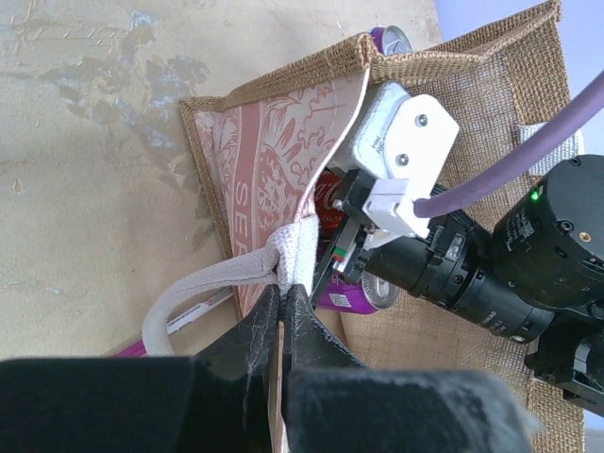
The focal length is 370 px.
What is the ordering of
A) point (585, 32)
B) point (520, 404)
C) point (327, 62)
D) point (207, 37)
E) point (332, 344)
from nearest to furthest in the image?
point (332, 344)
point (327, 62)
point (520, 404)
point (207, 37)
point (585, 32)

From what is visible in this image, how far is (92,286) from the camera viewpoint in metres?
0.267

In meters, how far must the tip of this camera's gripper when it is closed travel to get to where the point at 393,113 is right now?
0.085

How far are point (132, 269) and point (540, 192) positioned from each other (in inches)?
10.82

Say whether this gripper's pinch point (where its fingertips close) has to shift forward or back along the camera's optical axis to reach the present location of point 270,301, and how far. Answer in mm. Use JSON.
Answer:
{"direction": "back", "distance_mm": 29}

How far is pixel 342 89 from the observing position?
0.156 metres

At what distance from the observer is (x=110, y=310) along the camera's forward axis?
275 millimetres

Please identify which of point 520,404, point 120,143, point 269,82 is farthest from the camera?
point 120,143

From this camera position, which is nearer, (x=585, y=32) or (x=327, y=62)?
(x=327, y=62)

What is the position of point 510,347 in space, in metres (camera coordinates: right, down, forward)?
(0.152, 0.088, 0.271)

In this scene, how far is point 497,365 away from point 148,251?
28.8 centimetres

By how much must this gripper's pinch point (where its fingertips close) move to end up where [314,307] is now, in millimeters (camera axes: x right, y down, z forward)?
(13, 18, 55)

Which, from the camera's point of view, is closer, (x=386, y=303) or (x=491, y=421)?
(x=491, y=421)

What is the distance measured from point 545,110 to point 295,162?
16.5cm

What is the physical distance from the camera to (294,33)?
0.417m

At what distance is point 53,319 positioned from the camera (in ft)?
0.822

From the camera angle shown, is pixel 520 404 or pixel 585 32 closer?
pixel 520 404

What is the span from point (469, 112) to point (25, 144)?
30.3cm

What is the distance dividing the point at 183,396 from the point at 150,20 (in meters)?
0.357

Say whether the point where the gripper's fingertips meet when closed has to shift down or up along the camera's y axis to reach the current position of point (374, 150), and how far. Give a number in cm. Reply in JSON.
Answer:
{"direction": "up", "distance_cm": 5.7}

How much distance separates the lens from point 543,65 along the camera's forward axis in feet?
0.699

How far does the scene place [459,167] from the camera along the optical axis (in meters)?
0.274

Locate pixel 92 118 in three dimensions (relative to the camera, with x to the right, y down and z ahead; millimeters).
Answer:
(-162, -84, 274)

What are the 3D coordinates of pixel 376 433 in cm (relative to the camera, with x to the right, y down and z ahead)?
(0.6, 1.6, 2.9)

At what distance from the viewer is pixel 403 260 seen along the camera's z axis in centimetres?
21.8

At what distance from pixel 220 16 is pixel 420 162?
0.298 meters

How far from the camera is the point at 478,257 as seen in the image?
0.683 ft
